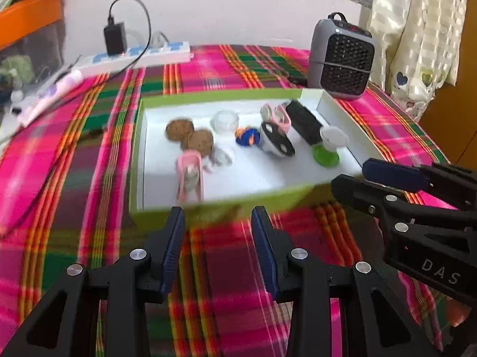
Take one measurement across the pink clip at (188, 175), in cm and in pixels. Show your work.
Actual size ≈ 2.0 cm
Opposite edges: (178, 176), (202, 175)
Size in pixels = √((202 − 178)² + (176 − 175)²) = 24 px
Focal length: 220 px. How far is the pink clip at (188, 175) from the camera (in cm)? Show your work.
Depth = focal length × actual size / size in pixels = 220 × 2.0 / 24 = 18.3 cm
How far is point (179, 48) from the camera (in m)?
0.390
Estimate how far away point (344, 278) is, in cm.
6.2
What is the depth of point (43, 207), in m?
0.164
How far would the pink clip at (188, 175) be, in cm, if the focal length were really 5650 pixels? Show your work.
Depth = focal length × actual size / size in pixels = 5650 × 2.0 / 24 = 470.8 cm
